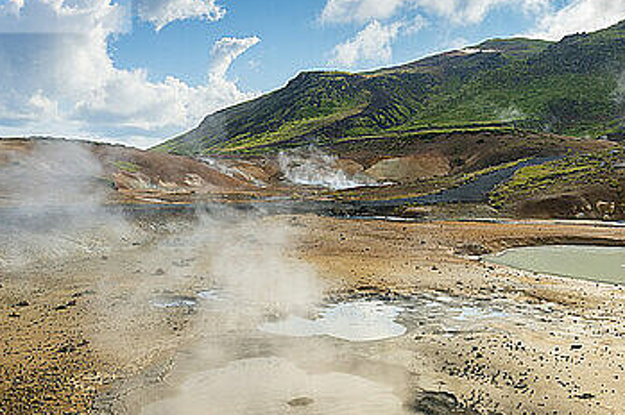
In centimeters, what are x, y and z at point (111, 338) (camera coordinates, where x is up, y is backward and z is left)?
(-370, -1555, 543)

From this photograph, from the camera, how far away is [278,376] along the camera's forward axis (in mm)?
12902

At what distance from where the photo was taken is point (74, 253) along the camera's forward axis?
2675cm

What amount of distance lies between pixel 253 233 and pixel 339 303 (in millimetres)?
16931

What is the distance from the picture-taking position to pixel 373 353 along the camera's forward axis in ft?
45.8

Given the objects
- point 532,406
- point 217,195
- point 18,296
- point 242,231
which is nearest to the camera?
point 532,406

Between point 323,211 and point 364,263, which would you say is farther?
point 323,211

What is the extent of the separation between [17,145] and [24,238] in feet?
135

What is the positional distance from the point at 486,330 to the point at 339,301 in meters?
5.98

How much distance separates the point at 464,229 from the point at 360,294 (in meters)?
19.8

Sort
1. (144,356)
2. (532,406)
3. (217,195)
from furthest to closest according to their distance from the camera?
(217,195) > (144,356) > (532,406)

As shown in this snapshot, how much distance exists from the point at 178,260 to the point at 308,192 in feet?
147

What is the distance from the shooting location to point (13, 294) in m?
20.0

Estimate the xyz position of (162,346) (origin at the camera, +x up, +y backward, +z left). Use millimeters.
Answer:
(-3825, -15076, 4010)

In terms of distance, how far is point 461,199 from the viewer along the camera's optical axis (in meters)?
54.2

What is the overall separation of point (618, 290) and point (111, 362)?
18.6 metres

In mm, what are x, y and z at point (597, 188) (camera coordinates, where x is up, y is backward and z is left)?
(1863, -46804, -26617)

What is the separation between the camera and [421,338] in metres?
14.8

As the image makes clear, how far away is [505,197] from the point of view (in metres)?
51.6

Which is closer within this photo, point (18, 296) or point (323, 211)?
point (18, 296)

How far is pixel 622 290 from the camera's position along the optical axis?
20.2 meters

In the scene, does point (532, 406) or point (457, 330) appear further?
point (457, 330)

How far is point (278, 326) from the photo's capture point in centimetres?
1661
